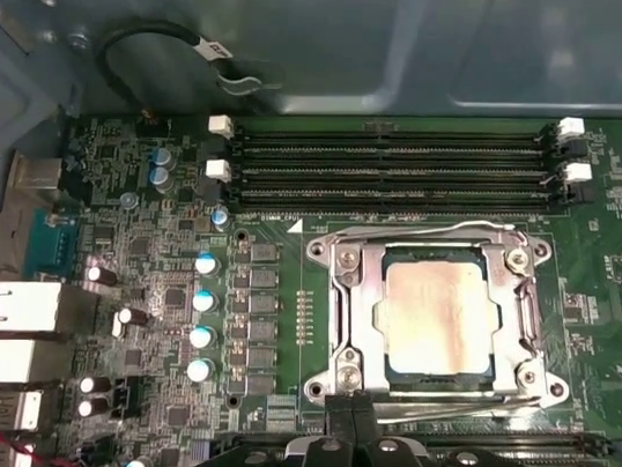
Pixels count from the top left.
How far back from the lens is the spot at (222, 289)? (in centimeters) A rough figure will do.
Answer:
19
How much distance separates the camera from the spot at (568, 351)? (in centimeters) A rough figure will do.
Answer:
18
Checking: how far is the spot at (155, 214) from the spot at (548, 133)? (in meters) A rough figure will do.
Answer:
0.17
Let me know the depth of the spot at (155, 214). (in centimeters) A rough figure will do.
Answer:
20
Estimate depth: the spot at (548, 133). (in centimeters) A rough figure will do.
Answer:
19
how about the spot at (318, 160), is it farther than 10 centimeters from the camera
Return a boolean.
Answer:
True
